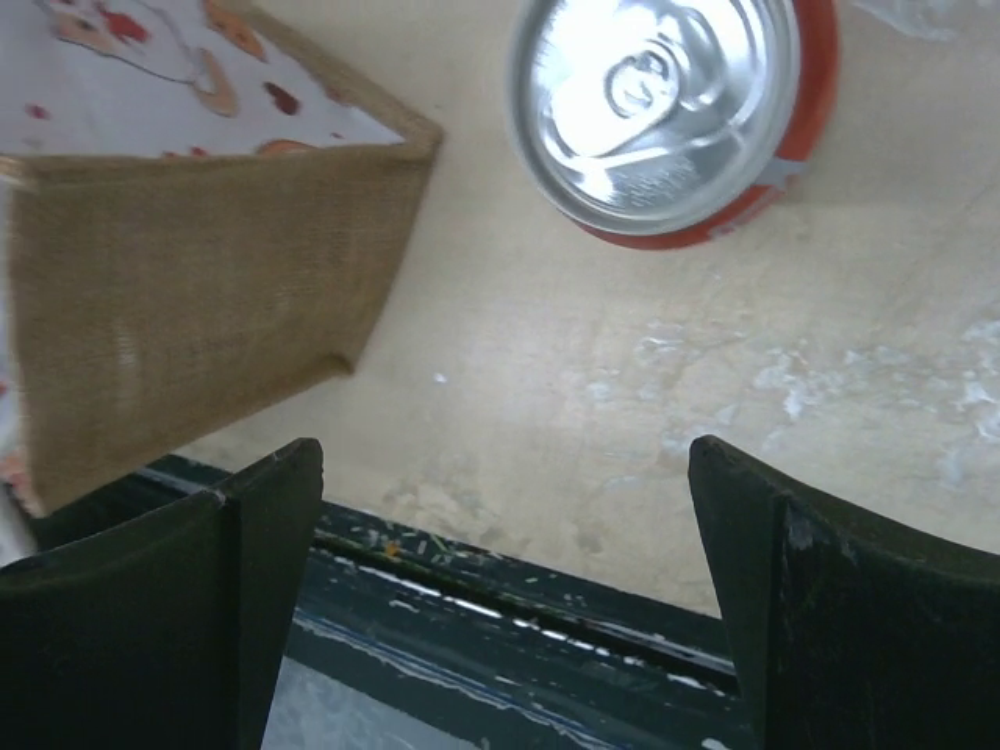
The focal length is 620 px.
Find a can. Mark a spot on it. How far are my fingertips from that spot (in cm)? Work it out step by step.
Where the fingertips would meet: at (505, 448), depth ≈ 15.0 cm
Can: at (667, 117), depth ≈ 11.1 cm
Ahead = object depth - fingertip depth = 11.1 - 15.0 = -3.9 cm
Right of the fingertips ≈ 3.0 cm
Down from the fingertips ≈ -6.4 cm
Distance = √(ahead² + right² + down²) = √((-3.9)² + 3.0² + (-6.4)²) = 8.1 cm
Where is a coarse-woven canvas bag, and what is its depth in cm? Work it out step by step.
Position in the image: (185, 292)
Edge pixels: (10, 366), (421, 116)
Apparent span = √((421 - 10)² + (366 - 116)²) = 481 px
Real span ≈ 17.1 cm
Depth = focal length × real span / apparent span = 620 × 17.1 / 481 = 22.0 cm
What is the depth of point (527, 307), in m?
0.267
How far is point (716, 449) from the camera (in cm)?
13.2
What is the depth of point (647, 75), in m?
0.110
